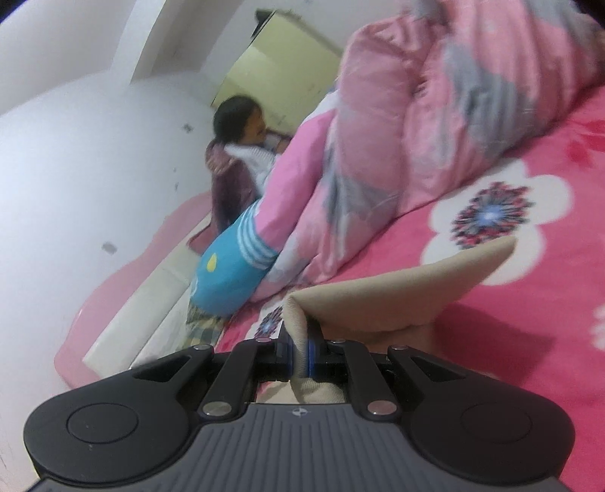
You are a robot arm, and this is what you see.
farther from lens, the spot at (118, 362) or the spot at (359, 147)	spot at (118, 362)
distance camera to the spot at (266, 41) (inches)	64.8
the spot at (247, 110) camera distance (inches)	39.6
